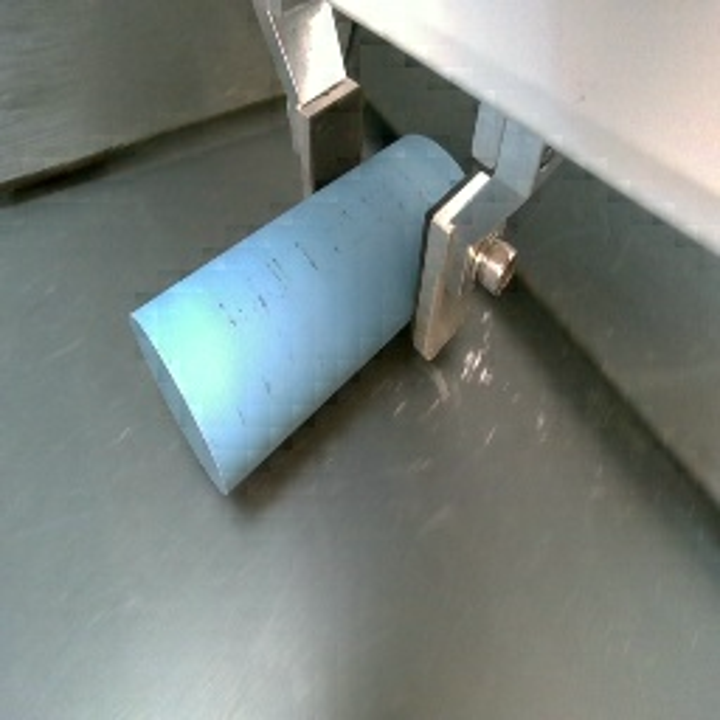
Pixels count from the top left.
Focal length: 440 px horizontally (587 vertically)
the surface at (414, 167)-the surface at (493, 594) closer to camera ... The surface at (493, 594).
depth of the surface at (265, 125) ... 0.21 m.
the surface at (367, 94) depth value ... 0.21 m.
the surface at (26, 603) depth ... 0.11 m.
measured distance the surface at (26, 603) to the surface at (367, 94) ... 0.19 m.
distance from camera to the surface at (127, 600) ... 0.11 m.
